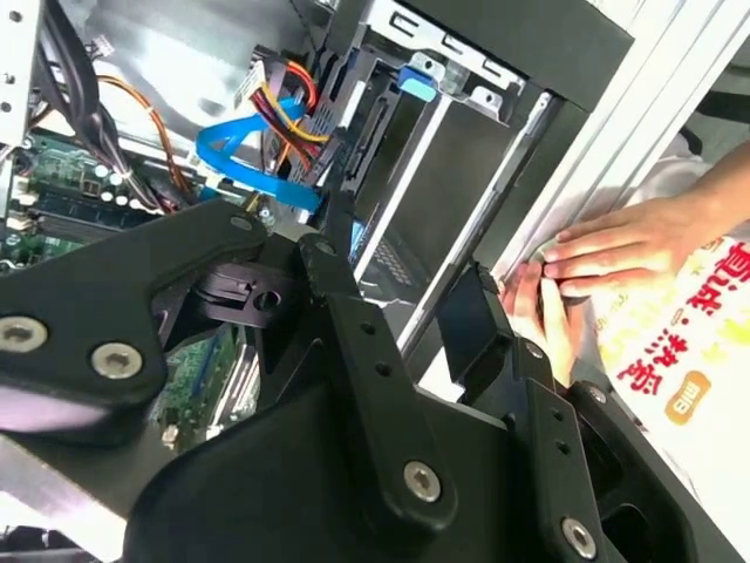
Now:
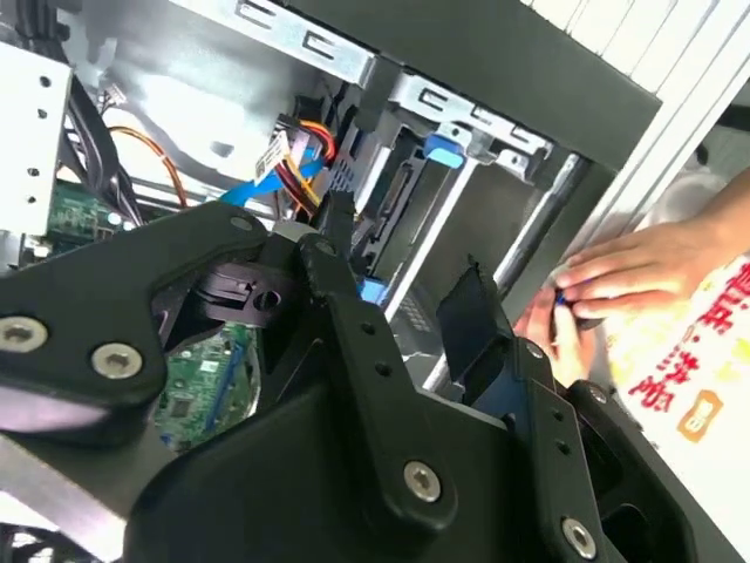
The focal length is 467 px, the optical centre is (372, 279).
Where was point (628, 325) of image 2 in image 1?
[618, 308]
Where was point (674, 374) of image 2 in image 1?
[662, 357]
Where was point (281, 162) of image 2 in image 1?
[258, 90]
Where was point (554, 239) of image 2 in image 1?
[529, 180]
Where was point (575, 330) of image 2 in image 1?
[563, 305]
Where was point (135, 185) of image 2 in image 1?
[122, 138]
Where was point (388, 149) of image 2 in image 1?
[363, 83]
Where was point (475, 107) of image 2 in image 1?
[446, 35]
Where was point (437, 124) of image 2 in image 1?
[409, 54]
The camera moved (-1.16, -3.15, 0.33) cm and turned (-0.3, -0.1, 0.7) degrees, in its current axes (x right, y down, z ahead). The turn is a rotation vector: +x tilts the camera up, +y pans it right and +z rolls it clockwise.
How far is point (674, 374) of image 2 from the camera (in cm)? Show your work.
In image 1: (662, 357)
Lens distortion: small
Without the rotation = (662, 357) rotated by (0.3, 0.1, -0.7) degrees = (664, 351)
Shift in y = 351 - 374 = -23 px
Pixels from centre = 351 - 279 = 72 px
Depth = (focal length * move down - pixels from centre * move ahead) / shift = (467 * (-3.15) - 72 * 0.33) / (-23) = (-1471.05 - 23.76) / (-23) = -1494.81 / (-23) = 65.0 cm
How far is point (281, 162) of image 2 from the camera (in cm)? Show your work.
In image 1: (258, 90)
Lens distortion: small
Without the rotation = (258, 90) rotated by (0.3, 0.1, -0.7) degrees = (256, 89)
Shift in y = 89 - 162 = -73 px
Pixels from centre = 89 - 279 = -190 px
Depth = (focal length * move down - pixels from centre * move ahead) / shift = (467 * (-3.15) - (-190) * 0.33) / (-73) = (-1471.05 - (-62.7)) / (-73) = -1408.35 / (-73) = 19.3 cm
